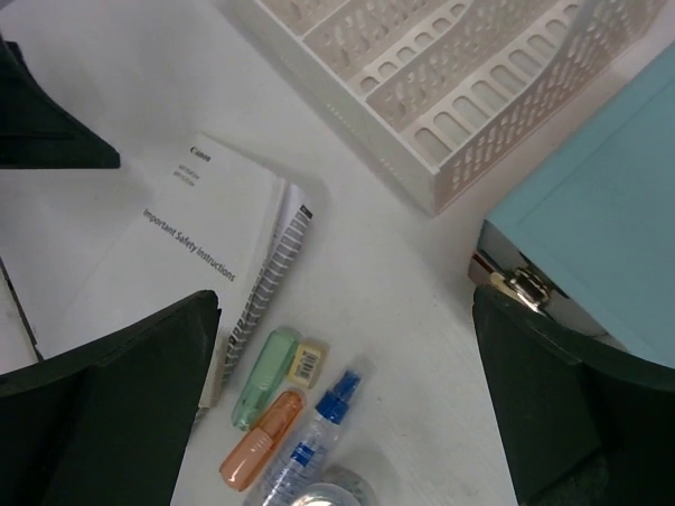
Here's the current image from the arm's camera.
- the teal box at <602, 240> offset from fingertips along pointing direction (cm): 5.7
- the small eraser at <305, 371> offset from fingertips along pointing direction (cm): 6.7
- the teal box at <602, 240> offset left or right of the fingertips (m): 0.125 right
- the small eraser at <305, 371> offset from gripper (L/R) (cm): 3.9 left
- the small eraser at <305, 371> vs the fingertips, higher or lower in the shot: lower
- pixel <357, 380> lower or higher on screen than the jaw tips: lower
